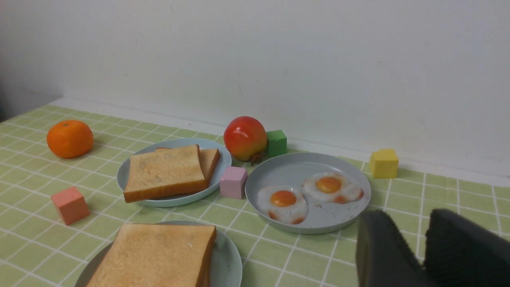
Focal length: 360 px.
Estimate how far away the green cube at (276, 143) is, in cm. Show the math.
Actual span ~ 3.5 cm
Endpoints: (267, 144), (287, 142)
Apparent span = sqrt((287 - 267)**2 + (144 - 142)**2) = 20 px
Depth = focal length * actual span / apparent span = 360 * 3.5 / 20 = 63.0 cm
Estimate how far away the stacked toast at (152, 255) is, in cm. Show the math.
Actual span ~ 11.7 cm
Endpoints: (105, 255), (211, 255)
Apparent span = 211 - 105 = 106 px
Depth = focal length * actual span / apparent span = 360 * 11.7 / 106 = 39.7 cm
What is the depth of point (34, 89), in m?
0.979
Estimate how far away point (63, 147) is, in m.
0.653
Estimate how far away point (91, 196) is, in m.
0.575
